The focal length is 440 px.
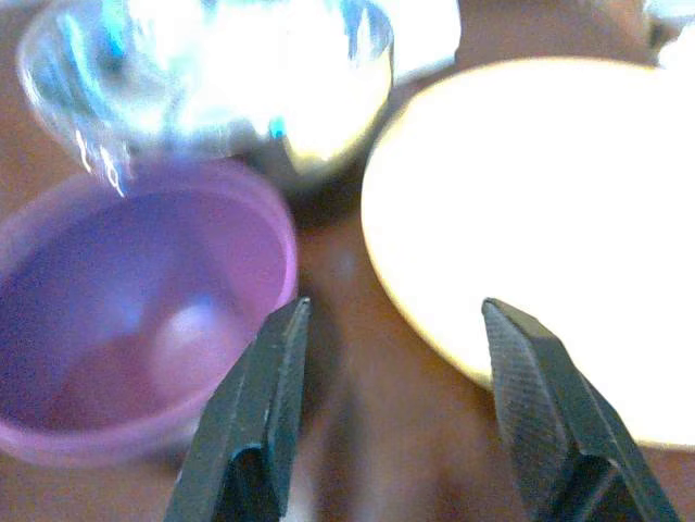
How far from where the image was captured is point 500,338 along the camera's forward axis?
100 mm

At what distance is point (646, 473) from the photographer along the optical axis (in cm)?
6.5

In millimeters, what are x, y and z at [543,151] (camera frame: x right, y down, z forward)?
(109, -58, 243)

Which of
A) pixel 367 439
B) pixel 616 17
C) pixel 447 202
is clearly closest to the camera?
pixel 367 439

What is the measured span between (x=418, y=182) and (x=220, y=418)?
0.174 metres

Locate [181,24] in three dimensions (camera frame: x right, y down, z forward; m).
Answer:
(-0.095, -0.132, 0.250)

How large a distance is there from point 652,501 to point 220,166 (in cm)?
15.8

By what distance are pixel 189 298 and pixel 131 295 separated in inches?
0.91

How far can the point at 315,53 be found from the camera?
24.8 centimetres

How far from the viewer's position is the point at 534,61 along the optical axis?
0.984 ft

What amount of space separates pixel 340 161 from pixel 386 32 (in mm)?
70

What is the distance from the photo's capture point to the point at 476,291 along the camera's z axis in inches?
7.36

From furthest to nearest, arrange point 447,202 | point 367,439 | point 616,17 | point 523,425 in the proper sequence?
point 616,17, point 447,202, point 367,439, point 523,425

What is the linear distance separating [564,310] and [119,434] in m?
0.164

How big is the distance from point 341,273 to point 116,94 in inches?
5.74

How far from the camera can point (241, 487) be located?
2.73 inches

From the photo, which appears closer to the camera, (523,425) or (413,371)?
(523,425)

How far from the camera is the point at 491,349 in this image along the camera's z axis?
105 mm

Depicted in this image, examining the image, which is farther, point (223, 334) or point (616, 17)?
point (616, 17)

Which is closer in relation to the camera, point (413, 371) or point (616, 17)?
point (413, 371)

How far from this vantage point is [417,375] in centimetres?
16.7

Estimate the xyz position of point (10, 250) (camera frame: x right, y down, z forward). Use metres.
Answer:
(-0.120, -0.002, 0.155)

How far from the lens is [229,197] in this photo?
17.3 centimetres
